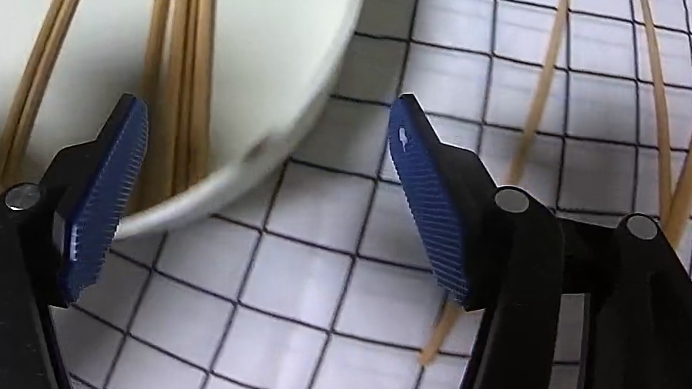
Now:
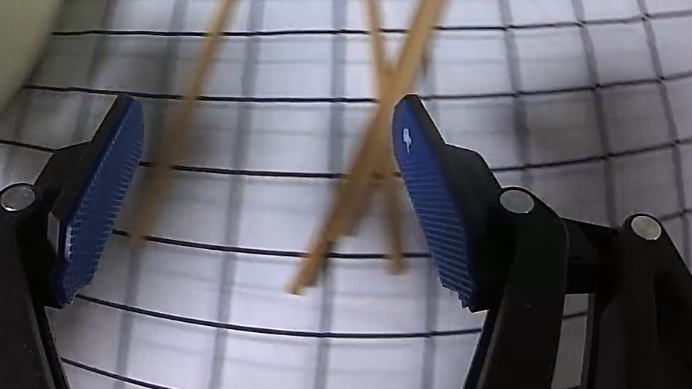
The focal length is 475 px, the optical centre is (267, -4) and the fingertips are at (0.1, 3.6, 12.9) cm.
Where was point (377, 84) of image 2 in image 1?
[660, 204]
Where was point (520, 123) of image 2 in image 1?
out of view
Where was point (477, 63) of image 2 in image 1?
out of view
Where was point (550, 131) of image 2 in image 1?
out of view
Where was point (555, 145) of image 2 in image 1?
out of view
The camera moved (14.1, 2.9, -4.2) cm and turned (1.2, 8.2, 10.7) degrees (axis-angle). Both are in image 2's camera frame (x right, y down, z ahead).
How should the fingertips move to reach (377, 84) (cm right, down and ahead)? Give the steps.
In image 1: (660, 204)
Lens distortion: too large to triangulate
Depth ≈ 23.2 cm
Right of the camera ≈ 5.6 cm
Down from the camera ≈ 4.5 cm
From the fingertips = (right, down, depth) − fingertips = (5.6, 4.5, 23.2) − (0.1, 3.6, 12.9) = (5.5, 0.9, 10.3) cm
If I closed now, would that point be between the fingertips? no
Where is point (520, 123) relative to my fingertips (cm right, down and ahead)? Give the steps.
In image 1: out of view, so can't triangulate
Depth ≈ 20.7 cm
Right of the camera ≈ 12.6 cm
Down from the camera ≈ 6.3 cm
From the fingertips = (right, down, depth) − fingertips = (12.6, 6.3, 20.7) − (0.1, 3.6, 12.9) = (12.5, 2.7, 7.8) cm
If I closed now, would that point be between the fingertips? no
